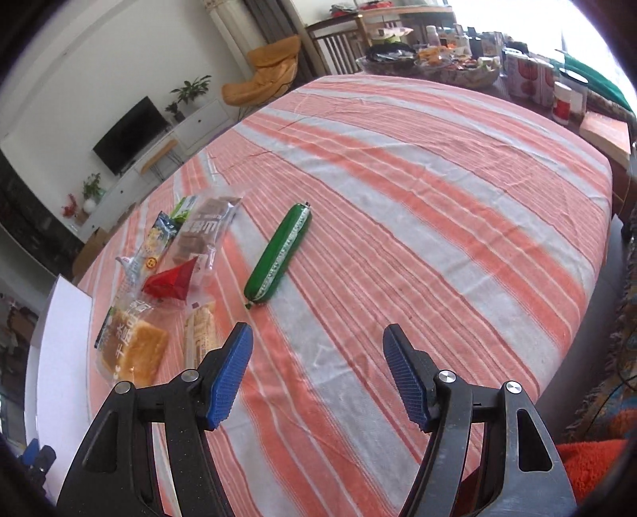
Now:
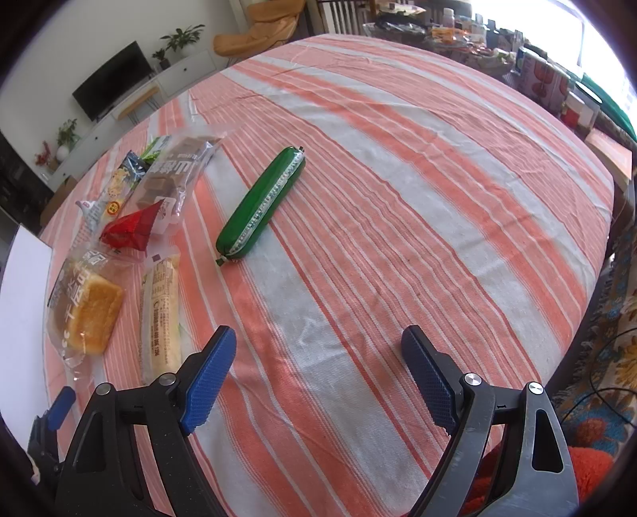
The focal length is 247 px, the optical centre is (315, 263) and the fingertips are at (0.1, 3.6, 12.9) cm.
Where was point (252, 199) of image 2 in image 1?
[270, 252]
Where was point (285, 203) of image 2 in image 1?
[298, 252]
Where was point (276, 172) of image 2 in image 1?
[288, 228]
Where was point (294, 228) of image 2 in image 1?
[306, 273]
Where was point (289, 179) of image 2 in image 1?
[299, 233]
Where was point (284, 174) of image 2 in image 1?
[294, 229]
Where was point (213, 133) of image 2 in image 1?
[234, 194]
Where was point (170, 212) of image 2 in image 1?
[204, 266]
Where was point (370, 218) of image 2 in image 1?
[367, 258]
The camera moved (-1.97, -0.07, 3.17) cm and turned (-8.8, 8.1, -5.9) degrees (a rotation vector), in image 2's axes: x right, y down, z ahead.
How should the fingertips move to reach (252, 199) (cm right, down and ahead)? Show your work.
Same point in image 1: (270, 252)
Lens distortion: too large to triangulate
Depth by eye ≈ 15.3 cm
Right of the camera ≈ -4.1 cm
Down from the camera ≈ -4.2 cm
Offset = (right, down, depth) - fingertips = (-4.1, -4.2, 15.3) - (0.1, 3.6, 12.9) = (-4.2, -7.8, 2.4) cm
Would closing now pinch that exact spot? no
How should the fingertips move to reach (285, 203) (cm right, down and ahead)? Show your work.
Same point in image 1: (298, 252)
Lens distortion: small
With the camera's turn undone = (298, 252) rotated by (8.8, -8.1, 5.9) degrees = (265, 209)
Disparity in x = 265 - 285 = -20 px
Pixels from centre = 265 - 315 = -50 px
Depth = (focal length · move right - pixels from centre · move ahead) / disparity = (247 · (-1.97) - (-50) · 3.17) / (-20) = (-486.59 - (-158.5)) / (-20) = -328.09 / (-20) = 16.4 cm
Right of the camera ≈ -2.1 cm
Down from the camera ≈ -4.1 cm
Offset = (right, down, depth) - fingertips = (-2.1, -4.1, 16.4) - (0.1, 3.6, 12.9) = (-2.2, -7.7, 3.5) cm
Would closing now pinch that exact spot? no
